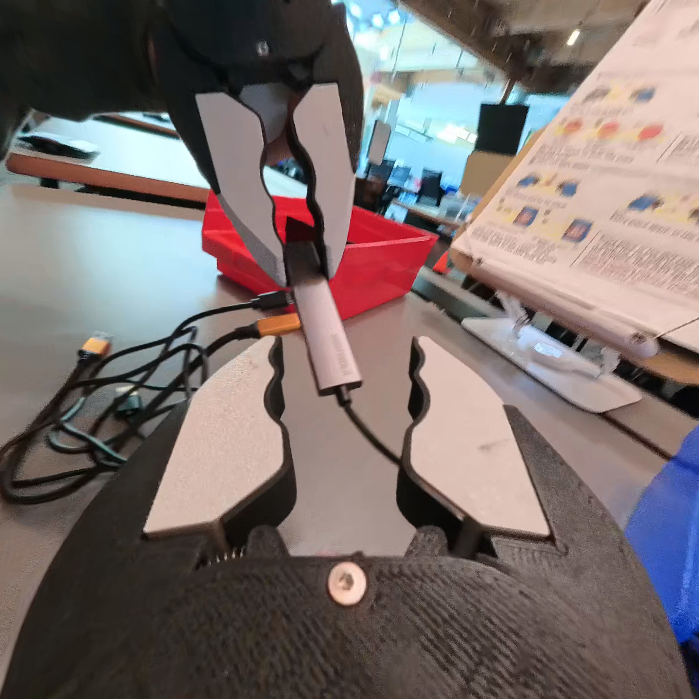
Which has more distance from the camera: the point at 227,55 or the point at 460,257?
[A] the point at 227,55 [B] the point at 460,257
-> B
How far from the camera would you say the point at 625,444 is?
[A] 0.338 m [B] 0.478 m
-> A
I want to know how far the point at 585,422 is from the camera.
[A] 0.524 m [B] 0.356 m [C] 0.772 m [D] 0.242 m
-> B
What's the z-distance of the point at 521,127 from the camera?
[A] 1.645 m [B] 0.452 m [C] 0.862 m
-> A
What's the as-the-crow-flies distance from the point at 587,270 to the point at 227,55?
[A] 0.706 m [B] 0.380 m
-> B
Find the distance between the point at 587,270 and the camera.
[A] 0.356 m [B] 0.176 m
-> A
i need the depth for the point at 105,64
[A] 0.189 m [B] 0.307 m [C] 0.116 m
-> A
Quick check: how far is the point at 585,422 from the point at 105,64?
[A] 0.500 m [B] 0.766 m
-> A
